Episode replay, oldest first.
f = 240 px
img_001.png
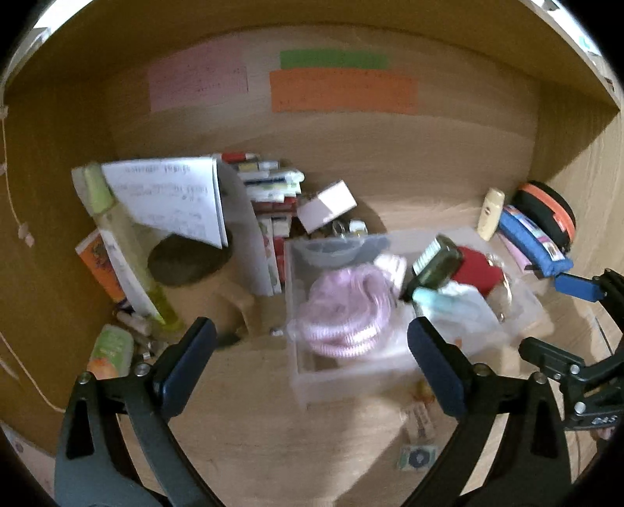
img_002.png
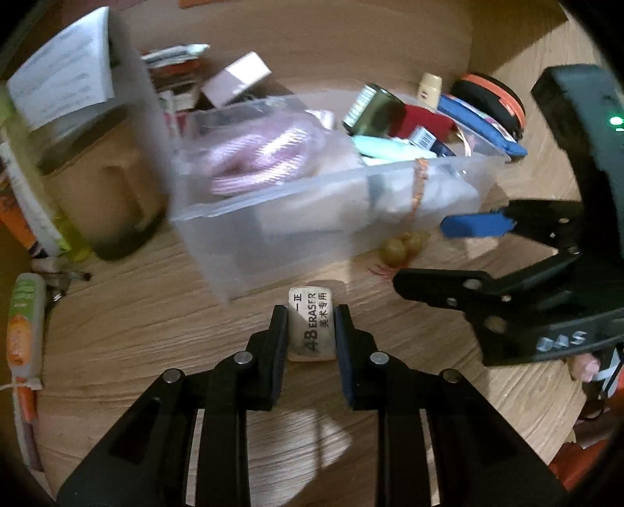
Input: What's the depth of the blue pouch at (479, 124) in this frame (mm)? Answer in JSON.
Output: {"value_mm": 267}
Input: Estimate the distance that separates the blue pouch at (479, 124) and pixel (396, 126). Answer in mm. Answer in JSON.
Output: {"value_mm": 204}
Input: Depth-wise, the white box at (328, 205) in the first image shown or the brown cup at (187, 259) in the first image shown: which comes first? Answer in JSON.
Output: {"value": "brown cup"}
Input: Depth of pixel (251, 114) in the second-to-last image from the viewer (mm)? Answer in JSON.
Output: {"value_mm": 275}
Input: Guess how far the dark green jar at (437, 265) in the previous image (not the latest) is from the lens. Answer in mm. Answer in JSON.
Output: {"value_mm": 221}
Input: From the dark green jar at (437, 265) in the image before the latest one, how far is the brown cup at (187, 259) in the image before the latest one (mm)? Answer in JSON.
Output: {"value_mm": 238}
